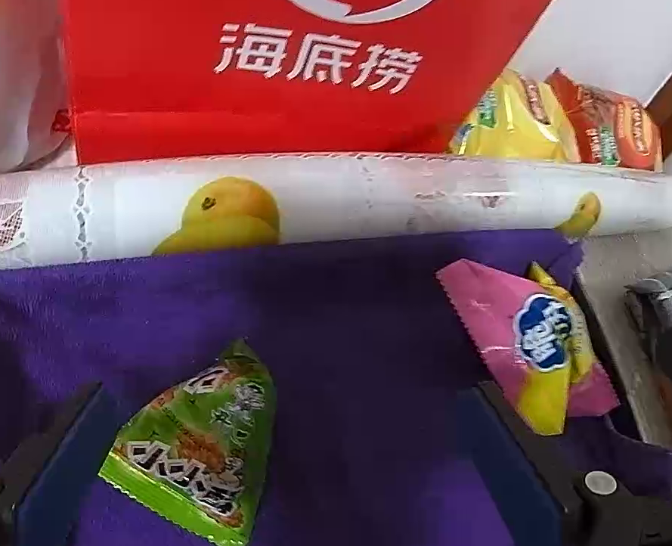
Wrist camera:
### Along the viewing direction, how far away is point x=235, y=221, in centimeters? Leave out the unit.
18.1

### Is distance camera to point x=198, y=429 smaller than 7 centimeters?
no

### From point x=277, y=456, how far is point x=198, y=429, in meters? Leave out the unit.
0.057

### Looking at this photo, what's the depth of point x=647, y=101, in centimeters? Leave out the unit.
52.5

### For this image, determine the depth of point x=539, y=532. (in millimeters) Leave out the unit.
70

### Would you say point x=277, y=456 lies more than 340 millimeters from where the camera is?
no

